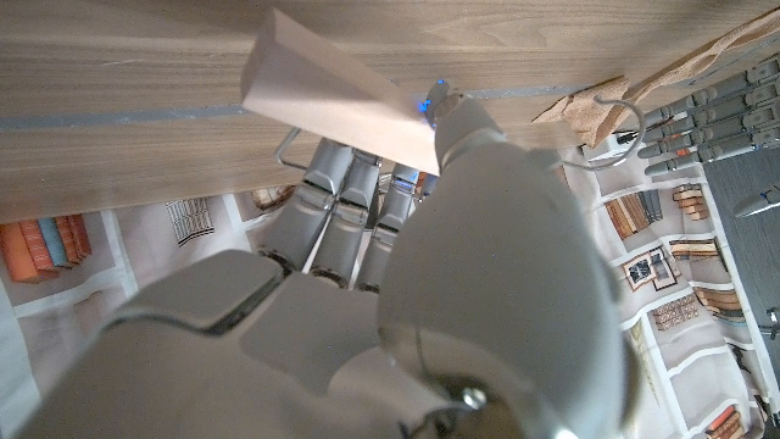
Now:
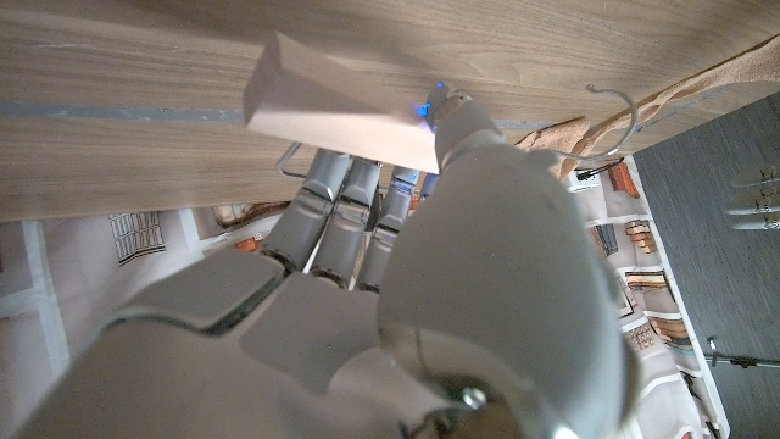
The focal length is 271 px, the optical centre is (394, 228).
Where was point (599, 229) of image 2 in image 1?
[640, 196]
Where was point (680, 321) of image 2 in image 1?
[732, 292]
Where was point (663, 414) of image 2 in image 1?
[705, 385]
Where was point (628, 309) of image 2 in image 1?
[670, 279]
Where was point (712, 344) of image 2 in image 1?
[772, 316]
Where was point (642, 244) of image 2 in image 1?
[691, 210]
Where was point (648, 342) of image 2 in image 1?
[692, 313]
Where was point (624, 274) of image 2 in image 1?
[668, 243]
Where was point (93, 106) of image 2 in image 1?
[149, 110]
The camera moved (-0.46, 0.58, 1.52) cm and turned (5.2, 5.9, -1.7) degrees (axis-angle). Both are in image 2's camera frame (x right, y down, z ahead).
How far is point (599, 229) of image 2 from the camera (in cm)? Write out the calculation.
Match in image 1: (640, 196)
Lens distortion: small
With the camera's turn undone = (640, 196) rotated by (-5.2, -5.9, 1.7) degrees = (593, 229)
Parallax in x = 593 - 599 = -6 px, too small to triangulate
Estimated depth: about 89.5 cm
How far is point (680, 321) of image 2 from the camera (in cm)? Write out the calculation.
Match in image 1: (732, 292)
Lens distortion: small
With the camera's turn undone = (732, 292) rotated by (-5.2, -5.9, 1.7) degrees = (674, 319)
Parallax in x = 674 - 680 = -6 px, too small to triangulate
Estimated depth: about 83.5 cm
